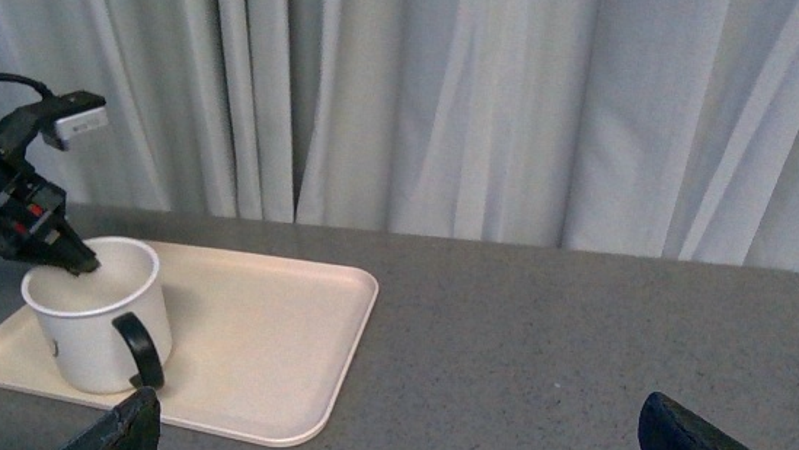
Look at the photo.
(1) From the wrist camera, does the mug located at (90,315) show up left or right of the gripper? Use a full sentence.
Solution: To line up with the mug located at (90,315), the gripper must shift left.
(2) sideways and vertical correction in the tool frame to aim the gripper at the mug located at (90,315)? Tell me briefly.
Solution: Move 0.186 metres left and 0.147 metres down.
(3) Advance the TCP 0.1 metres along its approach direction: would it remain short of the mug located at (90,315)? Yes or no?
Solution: yes
